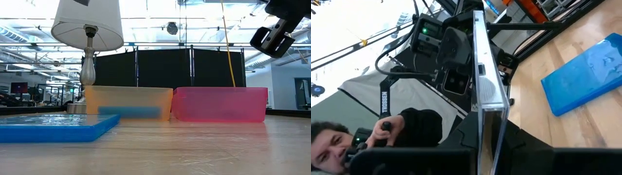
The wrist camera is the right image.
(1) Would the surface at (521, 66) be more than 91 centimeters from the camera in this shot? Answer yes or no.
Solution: No.
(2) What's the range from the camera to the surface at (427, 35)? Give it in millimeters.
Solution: Approx. 246 millimeters.
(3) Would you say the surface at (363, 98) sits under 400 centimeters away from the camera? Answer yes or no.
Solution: Yes.
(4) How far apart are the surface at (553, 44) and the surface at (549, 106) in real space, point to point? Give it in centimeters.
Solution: Approx. 28.0 centimeters.
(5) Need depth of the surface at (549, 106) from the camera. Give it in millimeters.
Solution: Approx. 344 millimeters.
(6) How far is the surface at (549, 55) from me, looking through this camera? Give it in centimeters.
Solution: Approx. 49.3 centimeters.
